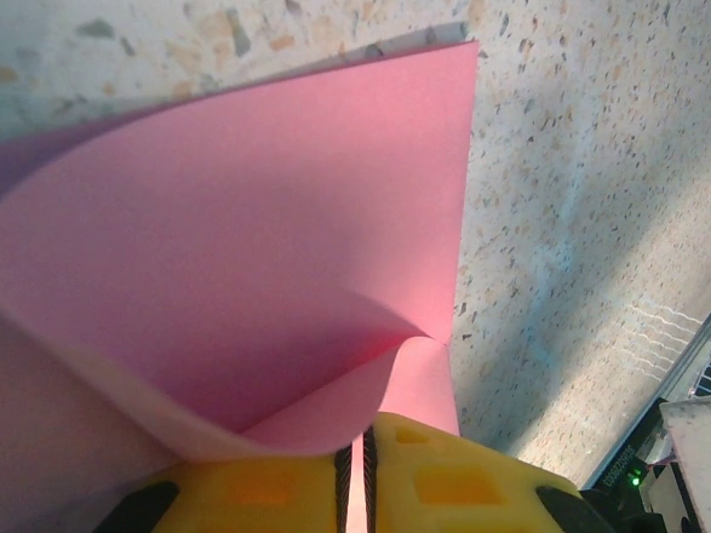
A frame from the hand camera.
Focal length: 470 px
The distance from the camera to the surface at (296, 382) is 3in.
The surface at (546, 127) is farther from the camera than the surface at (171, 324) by 2in.
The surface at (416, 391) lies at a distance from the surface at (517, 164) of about 2in.
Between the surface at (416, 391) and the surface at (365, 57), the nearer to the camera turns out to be the surface at (365, 57).
